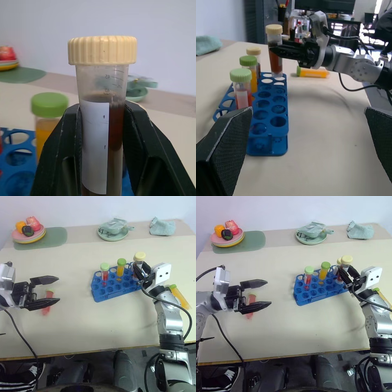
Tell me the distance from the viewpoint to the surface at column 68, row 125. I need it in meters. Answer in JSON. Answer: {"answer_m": 0.070}
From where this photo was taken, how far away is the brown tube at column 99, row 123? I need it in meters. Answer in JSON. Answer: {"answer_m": 0.079}
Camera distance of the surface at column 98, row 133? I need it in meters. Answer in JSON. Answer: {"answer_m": 0.080}
